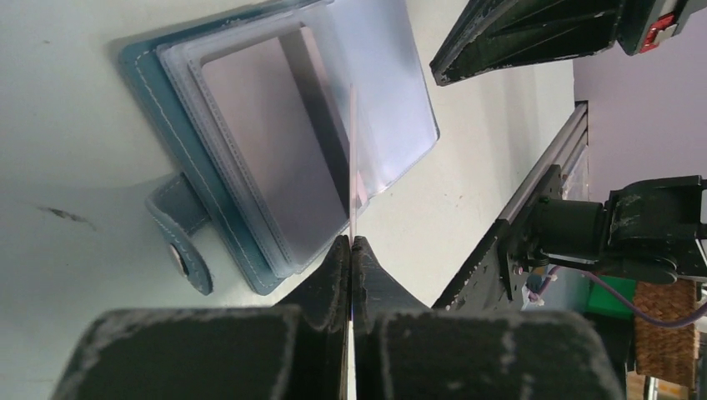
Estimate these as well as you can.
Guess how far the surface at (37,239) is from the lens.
0.099 m
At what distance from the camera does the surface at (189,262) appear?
0.094 m
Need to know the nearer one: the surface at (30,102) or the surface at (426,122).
The surface at (30,102)
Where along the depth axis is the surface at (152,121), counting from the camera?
0.118 m
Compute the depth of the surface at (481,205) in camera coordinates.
0.316 m
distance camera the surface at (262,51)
0.132 m
